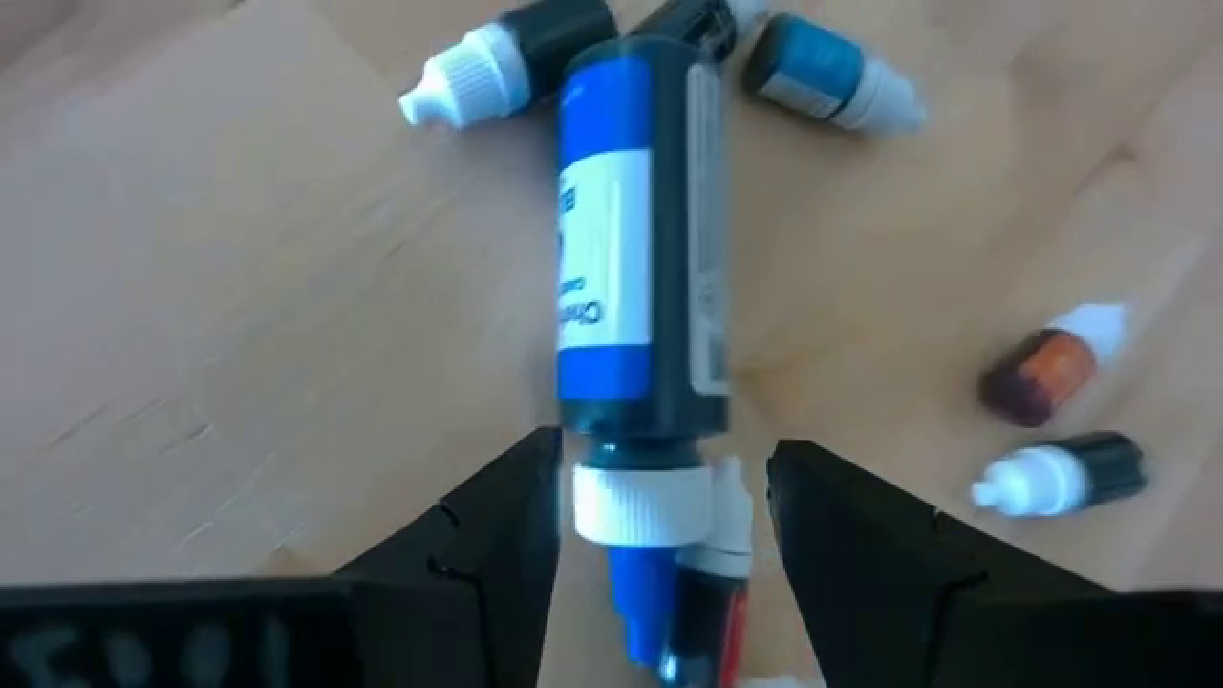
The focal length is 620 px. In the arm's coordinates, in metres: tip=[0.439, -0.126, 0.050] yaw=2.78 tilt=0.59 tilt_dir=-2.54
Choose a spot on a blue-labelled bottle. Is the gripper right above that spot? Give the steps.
Blue-labelled bottle: at (643, 385)
Where the gripper would land: (662, 457)
Offset right in the picture ≈ -0.005 m
Offset up in the picture ≈ 0.012 m
Picture right, in the arm's axes = (cos(yaw), sin(yaw)) = (cos(2.78), sin(2.78)) = (-0.935, 0.354)
Picture up, in the arm's axes = (-sin(yaw), cos(yaw)) = (-0.354, -0.935)
Move = offset right × picture right + offset up × picture up = -0.005 × (-0.935, 0.354) + 0.012 × (-0.354, -0.935) = (0.000, -0.013) m
Target = tip + move = (0.439, -0.126) + (0.000, -0.013) = (0.439, -0.139) m
Distance to move = √(0.000² + (-0.013)²) = 0.013 m
Lined up (within 0.02 m)? 0.013 < 0.02, so yes
